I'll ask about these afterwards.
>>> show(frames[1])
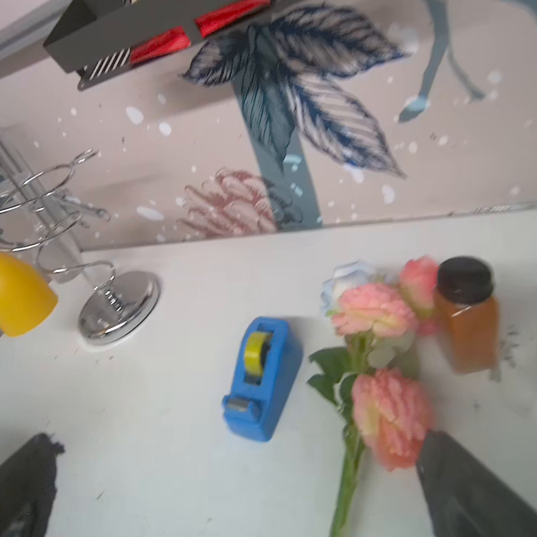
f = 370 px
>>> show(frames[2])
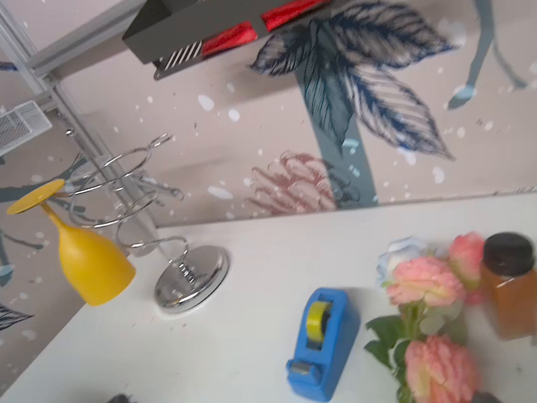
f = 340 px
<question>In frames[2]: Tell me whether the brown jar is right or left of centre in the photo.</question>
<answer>right</answer>
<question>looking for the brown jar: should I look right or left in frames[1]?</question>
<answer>right</answer>
